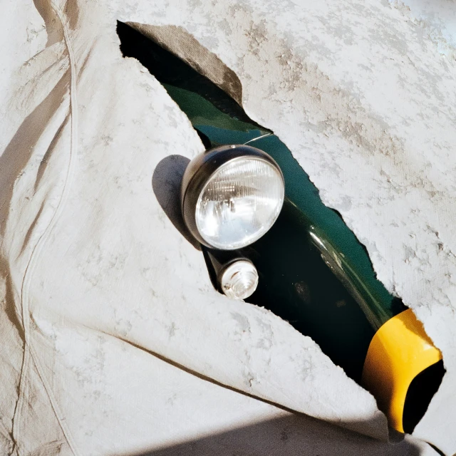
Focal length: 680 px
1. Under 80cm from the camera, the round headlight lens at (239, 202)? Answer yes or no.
no
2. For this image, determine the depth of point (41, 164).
approximately 123.7cm
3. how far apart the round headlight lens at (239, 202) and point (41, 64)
approximately 62.6cm
